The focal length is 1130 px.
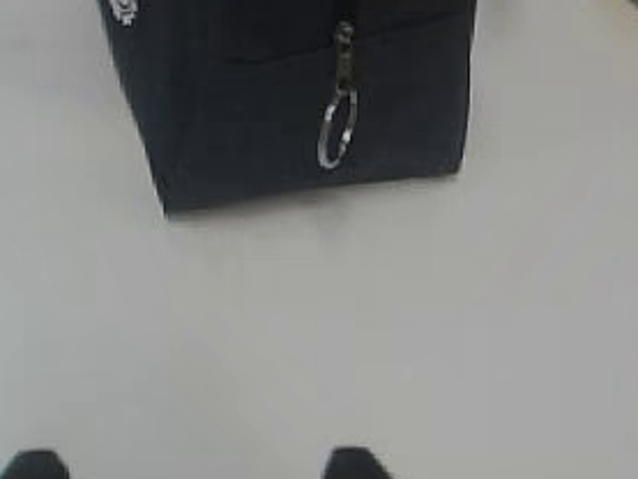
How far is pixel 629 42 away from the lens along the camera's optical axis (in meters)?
0.502

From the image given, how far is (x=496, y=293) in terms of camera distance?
1.358 ft

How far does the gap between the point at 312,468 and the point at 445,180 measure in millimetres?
134

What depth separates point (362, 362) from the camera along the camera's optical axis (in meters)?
0.389

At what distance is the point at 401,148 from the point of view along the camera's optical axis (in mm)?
416

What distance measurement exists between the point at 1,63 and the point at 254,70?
0.479 feet

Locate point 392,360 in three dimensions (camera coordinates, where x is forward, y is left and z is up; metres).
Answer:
(0.391, -0.025, -0.041)

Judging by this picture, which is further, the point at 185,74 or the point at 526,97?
the point at 526,97

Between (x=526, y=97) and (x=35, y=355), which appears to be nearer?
(x=35, y=355)

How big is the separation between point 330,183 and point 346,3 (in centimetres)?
8.2

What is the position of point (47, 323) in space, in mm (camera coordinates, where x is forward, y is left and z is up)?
(381, 93, -29)

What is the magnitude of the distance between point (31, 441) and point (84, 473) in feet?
0.068

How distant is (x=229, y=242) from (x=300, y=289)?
0.032m

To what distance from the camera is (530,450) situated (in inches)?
14.88

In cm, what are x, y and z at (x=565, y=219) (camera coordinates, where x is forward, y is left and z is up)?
(43.8, -9.0, 0.7)

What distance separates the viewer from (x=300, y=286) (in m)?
0.405

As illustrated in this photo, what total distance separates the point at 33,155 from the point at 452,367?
0.174 meters

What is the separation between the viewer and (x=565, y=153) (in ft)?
1.507

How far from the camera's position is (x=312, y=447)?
36.7 cm

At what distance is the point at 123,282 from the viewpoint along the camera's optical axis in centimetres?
39.6
